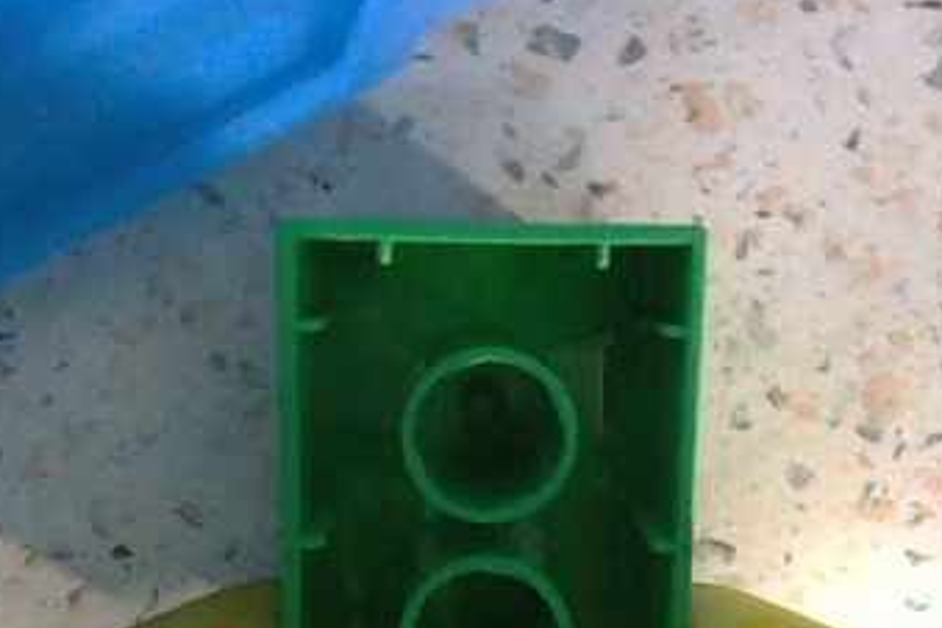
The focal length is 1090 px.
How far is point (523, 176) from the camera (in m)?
0.104
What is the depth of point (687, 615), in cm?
8.2
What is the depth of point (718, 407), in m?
0.106
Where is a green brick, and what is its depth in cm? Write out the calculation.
Position in the image: (490, 548)
Edge pixels: (281, 538), (689, 543)
Size in pixels = √((689 − 281)² + (543 − 538)²) = 408 px
Physical size ≈ 3.1 cm
Depth = focal length × physical size / size in pixels = 1090 × 3.1 / 408 = 8.3 cm
